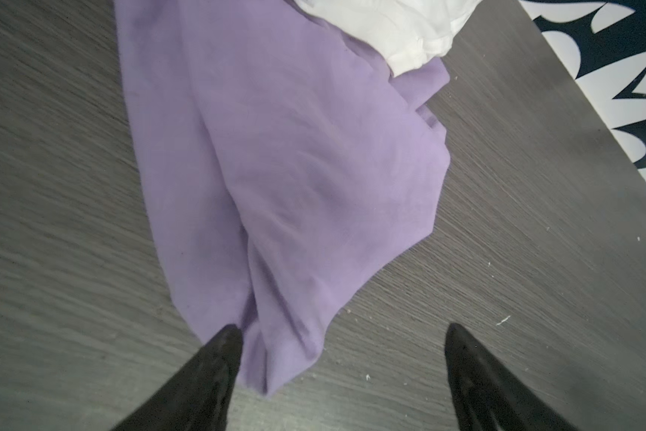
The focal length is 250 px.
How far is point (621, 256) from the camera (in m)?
0.376
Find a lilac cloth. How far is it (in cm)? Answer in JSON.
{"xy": [291, 154], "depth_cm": 14.0}
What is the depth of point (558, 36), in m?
0.352
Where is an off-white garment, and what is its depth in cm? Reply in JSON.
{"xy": [409, 18], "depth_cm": 18.3}
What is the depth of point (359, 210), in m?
0.152
